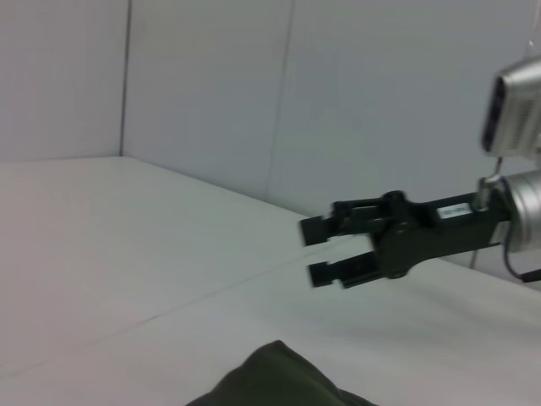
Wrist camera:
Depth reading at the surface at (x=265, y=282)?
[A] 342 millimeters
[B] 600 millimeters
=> B
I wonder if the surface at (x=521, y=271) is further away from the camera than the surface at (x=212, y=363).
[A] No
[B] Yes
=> B
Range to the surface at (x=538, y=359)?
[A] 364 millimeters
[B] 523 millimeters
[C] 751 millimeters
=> B
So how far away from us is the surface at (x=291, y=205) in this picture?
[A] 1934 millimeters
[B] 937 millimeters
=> B
